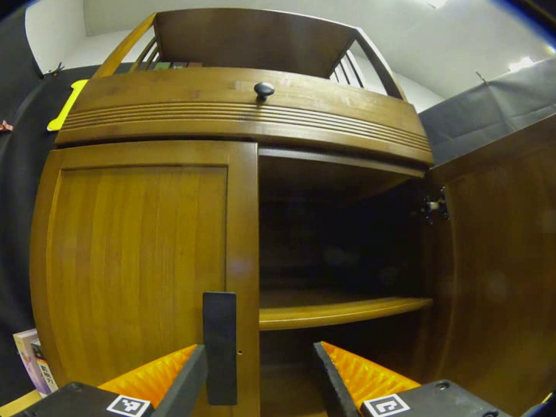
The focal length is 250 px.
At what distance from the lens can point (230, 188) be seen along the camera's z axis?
0.26m

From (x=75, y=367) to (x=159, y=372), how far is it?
8.67 inches

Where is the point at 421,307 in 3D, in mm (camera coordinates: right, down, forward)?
(211, 154, 284)

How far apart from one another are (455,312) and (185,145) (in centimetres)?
42.0

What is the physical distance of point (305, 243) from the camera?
1.989 feet

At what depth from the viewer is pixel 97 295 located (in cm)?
19.3

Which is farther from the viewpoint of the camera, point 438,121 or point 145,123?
point 438,121

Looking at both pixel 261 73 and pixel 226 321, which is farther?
pixel 261 73

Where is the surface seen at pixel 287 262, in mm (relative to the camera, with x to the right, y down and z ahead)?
(26, 150, 589)

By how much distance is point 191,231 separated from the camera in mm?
238

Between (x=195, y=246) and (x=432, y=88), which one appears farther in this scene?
(x=432, y=88)

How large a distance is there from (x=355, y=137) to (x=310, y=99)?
0.09 metres

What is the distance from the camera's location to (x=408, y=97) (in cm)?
165.7

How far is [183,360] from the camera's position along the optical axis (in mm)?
112

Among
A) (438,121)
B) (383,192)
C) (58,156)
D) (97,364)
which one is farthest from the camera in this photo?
(438,121)

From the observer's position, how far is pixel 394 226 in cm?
41.7

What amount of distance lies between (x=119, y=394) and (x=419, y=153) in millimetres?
441

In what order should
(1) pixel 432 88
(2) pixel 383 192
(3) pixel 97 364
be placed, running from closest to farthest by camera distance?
1. (3) pixel 97 364
2. (2) pixel 383 192
3. (1) pixel 432 88

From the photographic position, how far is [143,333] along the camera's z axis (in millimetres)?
196

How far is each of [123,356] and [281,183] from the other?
1.275 ft

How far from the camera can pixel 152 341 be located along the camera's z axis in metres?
0.20

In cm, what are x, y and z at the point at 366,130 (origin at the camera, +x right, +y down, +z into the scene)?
(12.8, -12.8, 32.0)

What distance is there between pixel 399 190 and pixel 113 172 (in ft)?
1.46
